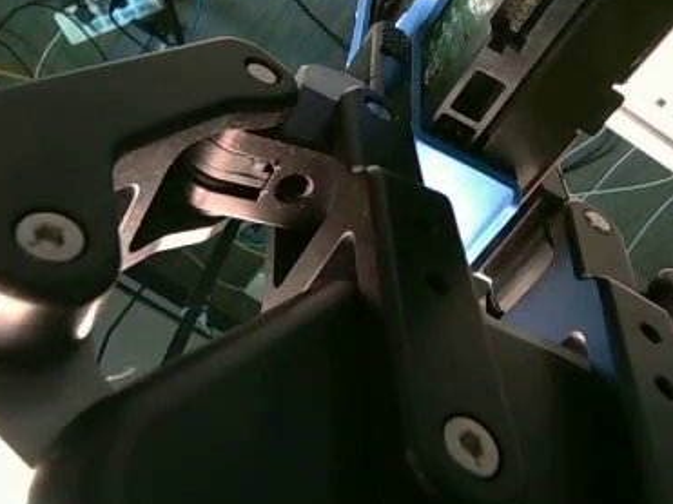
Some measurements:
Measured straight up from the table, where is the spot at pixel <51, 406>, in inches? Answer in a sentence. The spot at pixel <51, 406> is 18.7 inches above the table.
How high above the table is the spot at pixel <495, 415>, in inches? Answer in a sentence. Measured up from the table, the spot at pixel <495, 415> is at 18.3 inches.
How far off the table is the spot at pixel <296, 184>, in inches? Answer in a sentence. Relative to the table, the height of the spot at pixel <296, 184> is 16.4 inches.
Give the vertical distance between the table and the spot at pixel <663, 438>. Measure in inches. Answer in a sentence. Relative to the table, the height of the spot at pixel <663, 438> is 18.0 inches.
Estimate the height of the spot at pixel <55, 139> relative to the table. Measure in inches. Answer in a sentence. Relative to the table, the height of the spot at pixel <55, 139> is 17.8 inches.
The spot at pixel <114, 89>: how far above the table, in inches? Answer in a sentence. Relative to the table, the height of the spot at pixel <114, 89> is 17.2 inches.
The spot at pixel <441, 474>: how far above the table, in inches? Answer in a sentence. Relative to the table, the height of the spot at pixel <441, 474> is 18.7 inches.
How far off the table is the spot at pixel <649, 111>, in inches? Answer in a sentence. Relative to the table, the height of the spot at pixel <649, 111> is 0.0 inches.
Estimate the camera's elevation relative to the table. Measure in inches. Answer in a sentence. The lens's height over the table is 20.3 inches.
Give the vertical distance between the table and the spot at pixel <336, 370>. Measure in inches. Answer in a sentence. Measured up from the table, the spot at pixel <336, 370> is at 18.2 inches.
